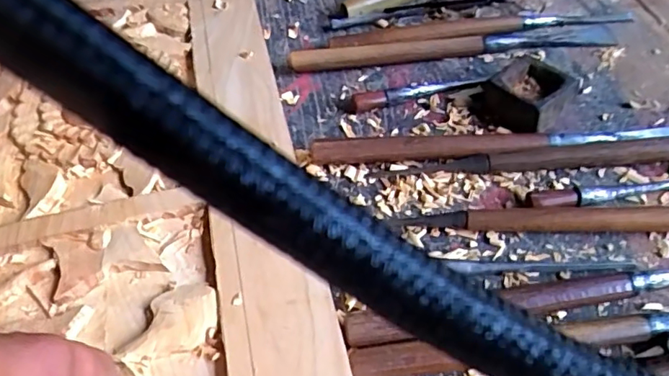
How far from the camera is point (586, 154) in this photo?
34.8 cm

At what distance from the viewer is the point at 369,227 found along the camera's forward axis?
34.5 cm

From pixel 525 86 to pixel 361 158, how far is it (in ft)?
0.43

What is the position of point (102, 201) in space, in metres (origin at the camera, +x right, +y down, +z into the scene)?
(-0.131, 0.008, 0.306)

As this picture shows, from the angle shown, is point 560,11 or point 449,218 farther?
point 560,11

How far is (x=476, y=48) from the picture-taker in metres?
0.44

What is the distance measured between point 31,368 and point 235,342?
0.09 m

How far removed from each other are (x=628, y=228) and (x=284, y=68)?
28.7cm

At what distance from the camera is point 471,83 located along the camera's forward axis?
16.30 inches

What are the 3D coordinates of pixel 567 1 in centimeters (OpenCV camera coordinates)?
(20.1, -16.1, 46.7)

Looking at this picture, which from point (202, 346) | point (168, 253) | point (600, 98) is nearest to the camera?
point (202, 346)

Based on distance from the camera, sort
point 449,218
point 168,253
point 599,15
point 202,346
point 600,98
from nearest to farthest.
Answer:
point 202,346 → point 168,253 → point 449,218 → point 600,98 → point 599,15

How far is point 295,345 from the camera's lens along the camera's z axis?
0.776 feet

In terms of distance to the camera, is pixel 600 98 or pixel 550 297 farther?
pixel 600 98

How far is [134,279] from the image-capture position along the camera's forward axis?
0.905 feet

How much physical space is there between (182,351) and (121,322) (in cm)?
3.8

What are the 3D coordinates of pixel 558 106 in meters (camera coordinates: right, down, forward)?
(0.151, -0.055, 0.368)

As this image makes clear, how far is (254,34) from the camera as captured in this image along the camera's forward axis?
0.40 metres

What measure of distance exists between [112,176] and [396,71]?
235 mm

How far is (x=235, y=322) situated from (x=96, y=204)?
0.383 ft

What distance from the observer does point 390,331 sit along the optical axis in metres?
0.28

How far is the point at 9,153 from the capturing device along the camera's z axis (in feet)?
1.11
